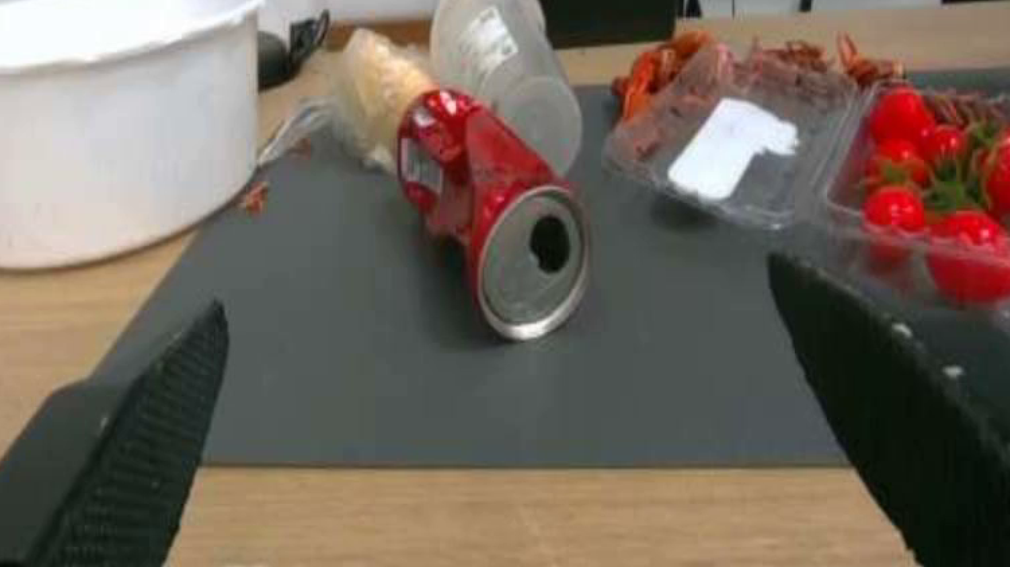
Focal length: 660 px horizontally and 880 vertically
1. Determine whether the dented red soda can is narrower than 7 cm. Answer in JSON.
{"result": true}
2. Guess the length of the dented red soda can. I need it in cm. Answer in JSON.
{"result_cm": 13.3}
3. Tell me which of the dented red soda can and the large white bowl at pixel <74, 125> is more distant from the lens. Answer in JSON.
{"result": "large white bowl"}
